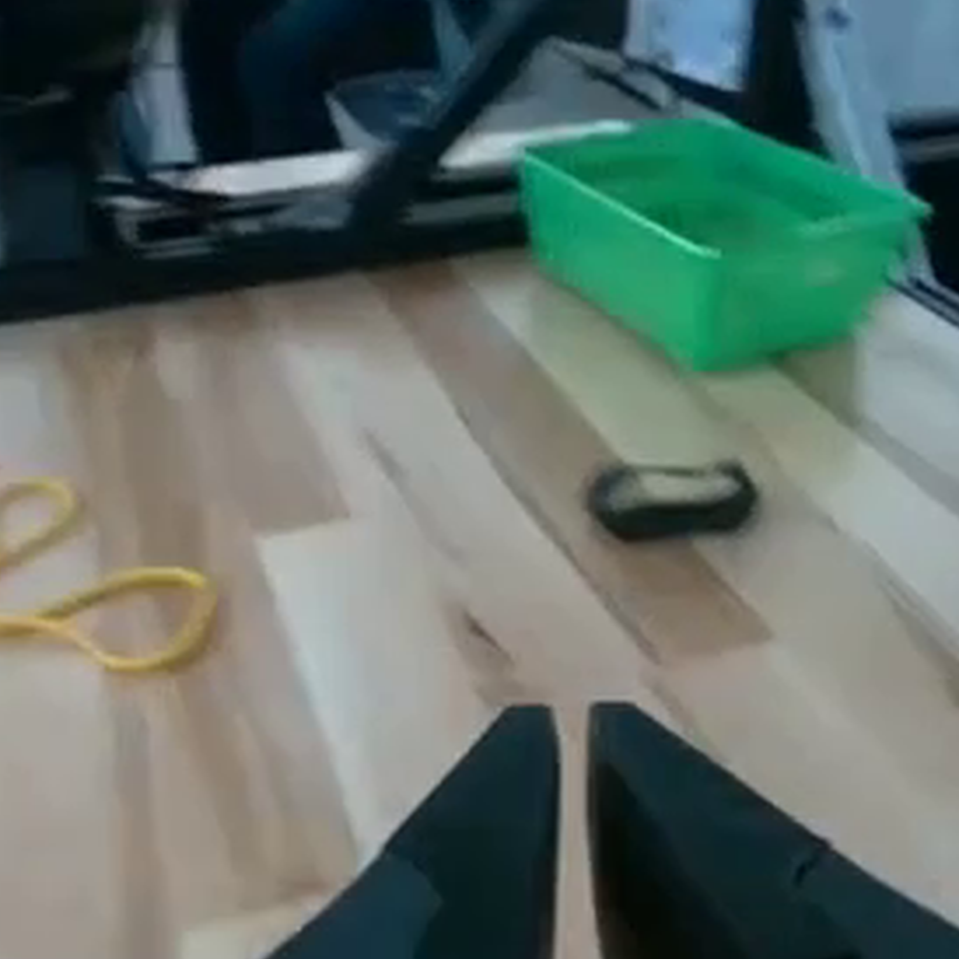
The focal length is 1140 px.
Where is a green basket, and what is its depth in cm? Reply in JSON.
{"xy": [768, 285], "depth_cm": 43.7}
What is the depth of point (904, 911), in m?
0.066
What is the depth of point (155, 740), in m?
0.297
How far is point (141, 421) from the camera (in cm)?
43.2
